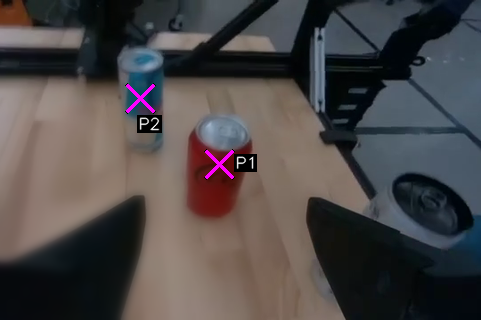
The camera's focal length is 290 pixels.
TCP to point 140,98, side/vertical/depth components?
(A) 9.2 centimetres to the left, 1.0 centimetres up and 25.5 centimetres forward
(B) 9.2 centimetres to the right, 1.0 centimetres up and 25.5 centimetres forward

(A)

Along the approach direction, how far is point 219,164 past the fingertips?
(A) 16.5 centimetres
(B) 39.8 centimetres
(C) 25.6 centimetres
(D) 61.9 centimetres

(A)

